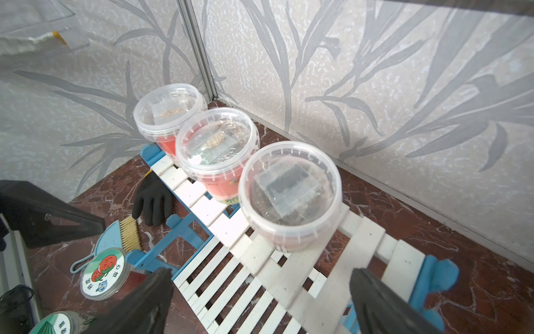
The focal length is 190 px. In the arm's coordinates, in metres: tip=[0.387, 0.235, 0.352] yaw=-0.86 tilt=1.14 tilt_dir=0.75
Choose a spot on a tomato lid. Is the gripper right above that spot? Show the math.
Tomato lid: at (106, 273)
Spot straight below the gripper: (270, 294)
Offset right in the picture ≈ -0.319 m
Offset up in the picture ≈ 0.056 m
Picture right, in the arm's axes = (cos(yaw), sin(yaw)) = (cos(-0.86), sin(-0.86)) = (0.652, -0.758)
Picture up, in the arm's axes = (-sin(yaw), cos(yaw)) = (0.758, 0.652)
Move = offset right × picture right + offset up × picture up = -0.319 × (0.652, -0.758) + 0.056 × (0.758, 0.652) = (-0.166, 0.278) m
New position = tip + move = (0.387, 0.235) + (-0.166, 0.278) = (0.221, 0.513) m
Length of the move = √((-0.166)² + 0.278²) = 0.324 m
Lined up (within 0.02 m)? 0.324 ≥ 0.02, so no
